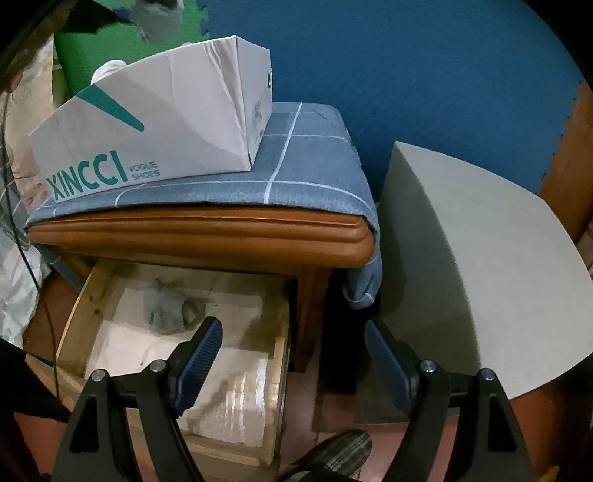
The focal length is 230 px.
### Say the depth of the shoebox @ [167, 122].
0.131 meters.

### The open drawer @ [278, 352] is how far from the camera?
0.227 meters.

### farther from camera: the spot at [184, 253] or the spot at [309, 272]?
The spot at [309, 272].

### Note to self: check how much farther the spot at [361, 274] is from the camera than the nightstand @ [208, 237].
0.067 meters.

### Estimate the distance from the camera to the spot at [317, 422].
0.415 meters.

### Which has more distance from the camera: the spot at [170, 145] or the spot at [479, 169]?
The spot at [479, 169].

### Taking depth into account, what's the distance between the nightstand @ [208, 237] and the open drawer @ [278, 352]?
0.150 meters.

